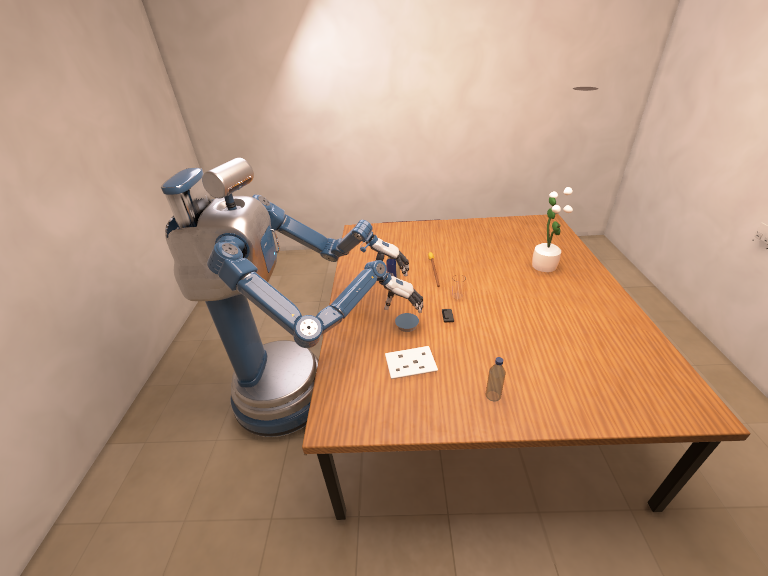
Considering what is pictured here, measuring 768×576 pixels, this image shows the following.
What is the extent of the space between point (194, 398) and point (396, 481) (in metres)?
1.50

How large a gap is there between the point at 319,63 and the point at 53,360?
2.79 m

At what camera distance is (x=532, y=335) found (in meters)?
1.85

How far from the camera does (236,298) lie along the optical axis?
78.31 inches

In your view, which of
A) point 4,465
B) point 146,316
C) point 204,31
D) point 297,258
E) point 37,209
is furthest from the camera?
point 297,258

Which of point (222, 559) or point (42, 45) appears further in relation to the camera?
point (42, 45)

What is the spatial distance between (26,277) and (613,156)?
175.72 inches

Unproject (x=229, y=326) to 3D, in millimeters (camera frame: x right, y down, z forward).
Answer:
(-810, 202, 1958)

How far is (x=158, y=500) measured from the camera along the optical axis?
2017 mm

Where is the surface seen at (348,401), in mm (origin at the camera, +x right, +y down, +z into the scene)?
(-152, 485, 1597)

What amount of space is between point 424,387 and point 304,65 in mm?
2843

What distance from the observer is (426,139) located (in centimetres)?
345.2

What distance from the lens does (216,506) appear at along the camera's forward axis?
1.97 metres

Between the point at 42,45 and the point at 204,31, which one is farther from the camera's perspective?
the point at 204,31

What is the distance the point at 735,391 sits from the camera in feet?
7.74

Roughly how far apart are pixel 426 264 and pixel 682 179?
2209mm

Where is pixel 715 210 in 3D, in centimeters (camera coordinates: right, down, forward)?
(232.4, -54.3, 262.0)

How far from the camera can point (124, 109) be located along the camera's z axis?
8.574 ft

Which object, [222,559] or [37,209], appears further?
[37,209]

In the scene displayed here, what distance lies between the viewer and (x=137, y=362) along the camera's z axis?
2.63 m

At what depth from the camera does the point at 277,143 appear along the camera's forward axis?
11.397ft

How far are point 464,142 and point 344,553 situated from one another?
127.89 inches

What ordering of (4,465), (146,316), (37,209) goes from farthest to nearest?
1. (146,316)
2. (37,209)
3. (4,465)
